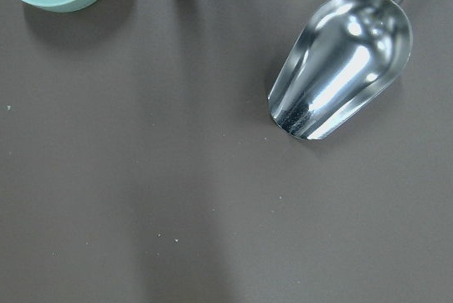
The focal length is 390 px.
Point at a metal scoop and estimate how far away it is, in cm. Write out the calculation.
Location: (353, 47)
Edges: (316, 11), (401, 70)
Apparent size = √((401 − 316)² + (70 − 11)²) = 103 px
Real size ≈ 9.6 cm
Depth = focal length × real size / apparent size = 390 × 9.6 / 103 = 36.3 cm
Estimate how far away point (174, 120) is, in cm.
42.1
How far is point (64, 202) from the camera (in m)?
0.434
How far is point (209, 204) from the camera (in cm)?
41.1
